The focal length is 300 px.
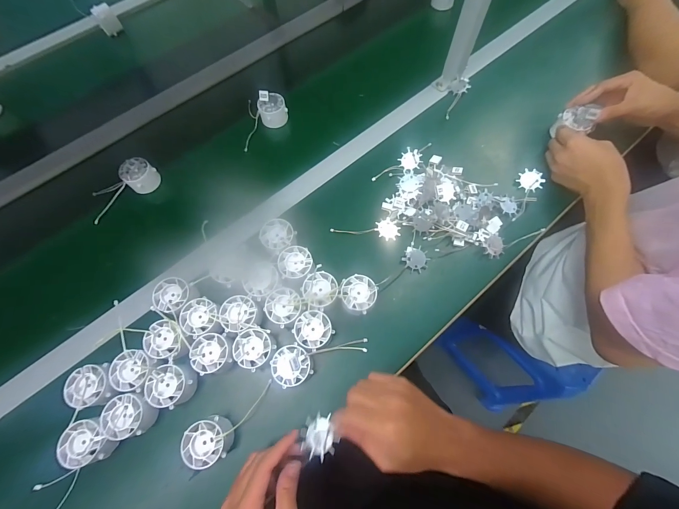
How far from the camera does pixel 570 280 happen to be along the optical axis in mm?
534

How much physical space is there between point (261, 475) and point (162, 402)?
166 mm

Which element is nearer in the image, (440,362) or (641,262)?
(641,262)

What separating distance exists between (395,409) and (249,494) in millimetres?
160

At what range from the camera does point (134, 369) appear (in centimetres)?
38.0

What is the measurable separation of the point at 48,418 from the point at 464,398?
989 millimetres

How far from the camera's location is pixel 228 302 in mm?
410

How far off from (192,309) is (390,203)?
332 millimetres

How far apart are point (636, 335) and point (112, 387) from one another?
61.5 cm

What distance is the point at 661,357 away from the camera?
0.32 metres

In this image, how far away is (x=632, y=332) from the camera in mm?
321

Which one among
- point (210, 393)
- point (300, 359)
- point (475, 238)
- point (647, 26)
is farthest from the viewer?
point (647, 26)

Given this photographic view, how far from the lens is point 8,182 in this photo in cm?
56.2

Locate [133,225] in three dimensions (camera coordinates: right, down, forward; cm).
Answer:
(-38.3, -5.5, 55.4)

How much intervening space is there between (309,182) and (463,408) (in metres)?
0.86

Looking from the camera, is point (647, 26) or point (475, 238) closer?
point (475, 238)

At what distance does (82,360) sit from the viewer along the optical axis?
1.356 feet

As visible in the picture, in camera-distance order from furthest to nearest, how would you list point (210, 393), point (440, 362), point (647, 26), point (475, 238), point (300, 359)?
point (440, 362), point (647, 26), point (475, 238), point (210, 393), point (300, 359)

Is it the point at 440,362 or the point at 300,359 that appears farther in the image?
the point at 440,362

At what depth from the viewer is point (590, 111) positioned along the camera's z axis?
0.48 m

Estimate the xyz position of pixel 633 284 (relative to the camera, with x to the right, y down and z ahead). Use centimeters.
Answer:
(32.1, 3.3, 32.6)

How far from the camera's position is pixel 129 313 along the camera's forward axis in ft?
1.43

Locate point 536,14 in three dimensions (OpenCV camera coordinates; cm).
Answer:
(44.2, -53.8, 66.9)
